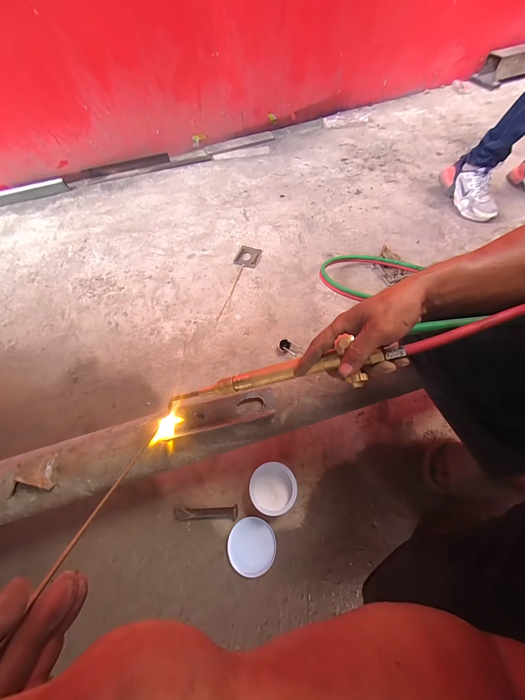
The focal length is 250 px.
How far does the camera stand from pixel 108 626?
1.652 ft

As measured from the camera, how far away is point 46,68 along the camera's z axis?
0.926 metres

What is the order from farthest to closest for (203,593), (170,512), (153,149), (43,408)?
1. (153,149)
2. (43,408)
3. (170,512)
4. (203,593)

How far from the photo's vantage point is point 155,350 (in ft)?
2.638

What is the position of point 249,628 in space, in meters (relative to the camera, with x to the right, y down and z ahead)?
(-0.027, 0.552, 0.499)

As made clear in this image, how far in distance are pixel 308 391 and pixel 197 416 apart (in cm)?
21.1

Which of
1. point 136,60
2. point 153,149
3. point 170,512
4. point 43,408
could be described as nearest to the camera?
point 170,512

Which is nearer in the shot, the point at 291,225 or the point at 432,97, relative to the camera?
the point at 291,225

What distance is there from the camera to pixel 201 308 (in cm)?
86.8

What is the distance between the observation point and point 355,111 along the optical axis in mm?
1377

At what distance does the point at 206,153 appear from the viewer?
1.304m

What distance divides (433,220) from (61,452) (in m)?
1.371

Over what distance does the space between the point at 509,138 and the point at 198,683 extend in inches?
51.98

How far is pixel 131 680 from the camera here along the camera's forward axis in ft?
0.281

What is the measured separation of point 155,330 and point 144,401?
0.242 m

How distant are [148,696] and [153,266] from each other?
1055 millimetres

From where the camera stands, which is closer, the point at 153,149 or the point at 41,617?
the point at 41,617

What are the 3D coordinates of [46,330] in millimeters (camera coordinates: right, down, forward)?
(-735, -66, 856)

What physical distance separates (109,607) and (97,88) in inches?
67.66

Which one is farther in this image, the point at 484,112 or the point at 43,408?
the point at 484,112

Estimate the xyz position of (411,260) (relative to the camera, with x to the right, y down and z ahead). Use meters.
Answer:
(0.530, -0.319, 0.911)

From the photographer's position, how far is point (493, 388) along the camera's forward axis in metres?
0.368

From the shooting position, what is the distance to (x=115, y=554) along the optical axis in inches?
22.23
